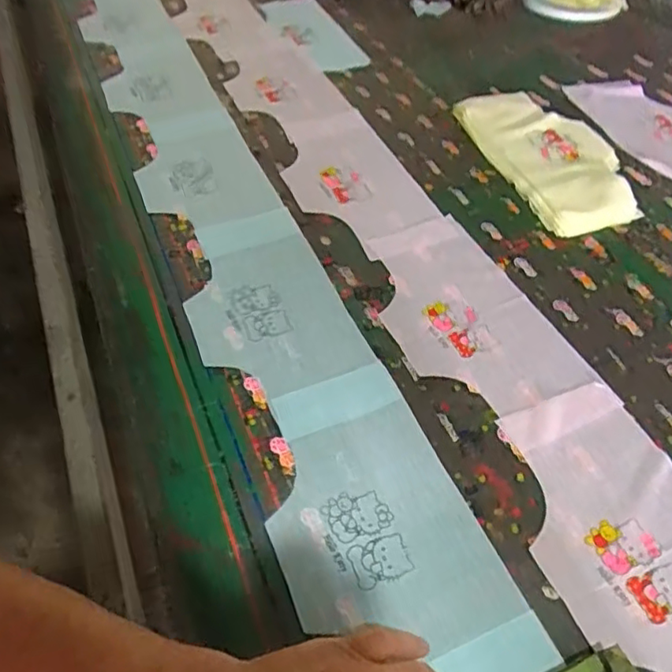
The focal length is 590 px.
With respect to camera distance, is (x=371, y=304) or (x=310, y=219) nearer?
(x=371, y=304)

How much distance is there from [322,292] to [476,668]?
41.2 centimetres

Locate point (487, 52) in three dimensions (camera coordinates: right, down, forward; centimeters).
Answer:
(30.5, -56.9, 118.2)

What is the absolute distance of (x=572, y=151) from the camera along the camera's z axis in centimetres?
86.4

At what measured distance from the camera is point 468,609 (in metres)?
0.464

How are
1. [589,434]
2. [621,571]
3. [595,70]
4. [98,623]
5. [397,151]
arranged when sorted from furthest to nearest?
[595,70] > [397,151] > [589,434] > [621,571] > [98,623]

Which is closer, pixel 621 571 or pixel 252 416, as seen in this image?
pixel 621 571

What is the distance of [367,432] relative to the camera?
567mm

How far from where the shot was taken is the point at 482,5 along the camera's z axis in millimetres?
1257

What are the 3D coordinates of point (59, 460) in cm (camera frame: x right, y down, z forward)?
(-86.6, 38.9, 184.6)

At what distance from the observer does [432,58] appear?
4.018 feet

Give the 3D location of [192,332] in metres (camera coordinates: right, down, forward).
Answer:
(-0.160, -0.004, 0.659)

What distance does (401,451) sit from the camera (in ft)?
1.817

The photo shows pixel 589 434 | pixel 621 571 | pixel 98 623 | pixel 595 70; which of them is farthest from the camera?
pixel 595 70

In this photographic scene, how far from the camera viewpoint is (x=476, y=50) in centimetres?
119.5

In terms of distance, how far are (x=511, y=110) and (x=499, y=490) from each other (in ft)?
2.204

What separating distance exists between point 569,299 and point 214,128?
1.943 ft

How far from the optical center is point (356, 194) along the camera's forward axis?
830mm

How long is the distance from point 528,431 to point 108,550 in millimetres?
397

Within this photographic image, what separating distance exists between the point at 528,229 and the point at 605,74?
520 mm

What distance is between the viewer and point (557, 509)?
0.513m

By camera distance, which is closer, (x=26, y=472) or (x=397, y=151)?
(x=397, y=151)

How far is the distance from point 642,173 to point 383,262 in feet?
1.396
